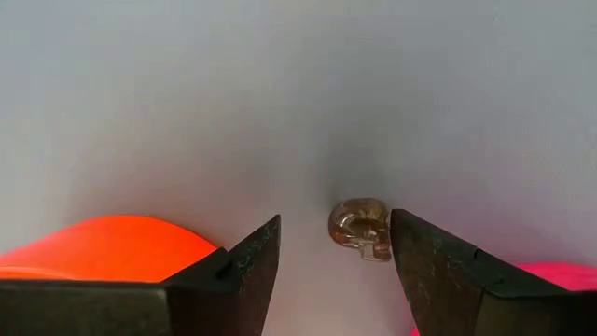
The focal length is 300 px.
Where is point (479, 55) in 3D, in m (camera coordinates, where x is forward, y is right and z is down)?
(0.096, 0.057, -0.037)

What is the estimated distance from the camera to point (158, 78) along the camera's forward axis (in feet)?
0.345

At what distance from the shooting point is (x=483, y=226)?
117 mm

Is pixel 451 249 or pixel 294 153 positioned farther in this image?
pixel 294 153

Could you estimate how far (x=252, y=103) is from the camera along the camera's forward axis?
106mm

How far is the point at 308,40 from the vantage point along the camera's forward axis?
0.098m

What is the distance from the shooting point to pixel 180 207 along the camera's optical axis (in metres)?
0.124

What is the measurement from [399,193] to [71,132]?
12.8 cm

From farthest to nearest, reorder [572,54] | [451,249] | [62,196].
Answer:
[62,196]
[572,54]
[451,249]

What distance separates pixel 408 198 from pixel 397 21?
0.062 meters

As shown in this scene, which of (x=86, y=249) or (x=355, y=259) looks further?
(x=355, y=259)

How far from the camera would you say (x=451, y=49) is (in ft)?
0.313

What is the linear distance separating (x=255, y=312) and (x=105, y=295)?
4.4 cm

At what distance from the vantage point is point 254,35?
3.86 inches

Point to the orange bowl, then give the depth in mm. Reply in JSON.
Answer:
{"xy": [103, 245], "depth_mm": 100}

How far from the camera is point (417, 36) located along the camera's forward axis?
0.311ft

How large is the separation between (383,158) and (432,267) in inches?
1.78

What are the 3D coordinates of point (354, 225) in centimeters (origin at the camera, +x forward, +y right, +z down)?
(11.4, 2.0, 2.1)
